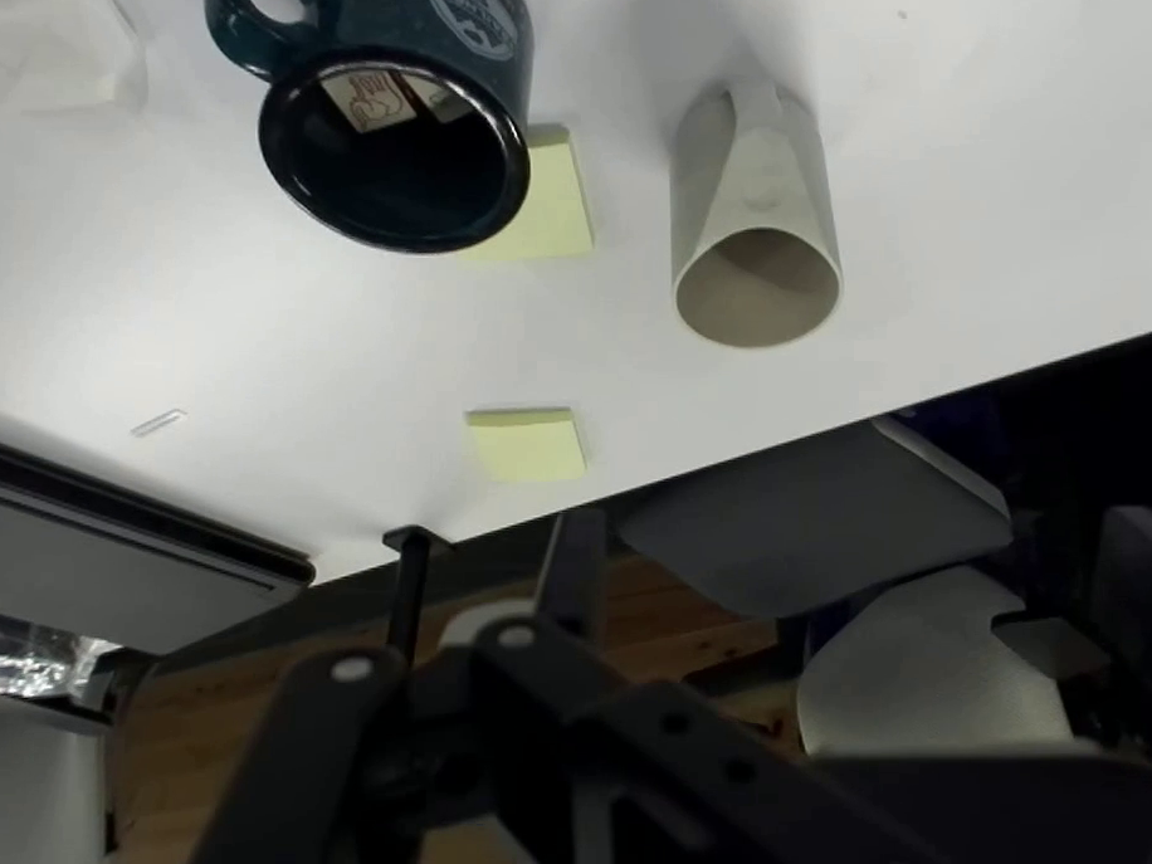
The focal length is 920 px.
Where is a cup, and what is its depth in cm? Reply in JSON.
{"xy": [753, 218], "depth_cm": 39.2}
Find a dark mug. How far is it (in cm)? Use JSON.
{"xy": [345, 136], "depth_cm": 38.7}
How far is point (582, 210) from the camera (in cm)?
49.9
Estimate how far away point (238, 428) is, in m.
0.681
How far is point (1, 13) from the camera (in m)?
0.393
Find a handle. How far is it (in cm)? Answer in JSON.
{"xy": [260, 42], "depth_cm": 33.3}
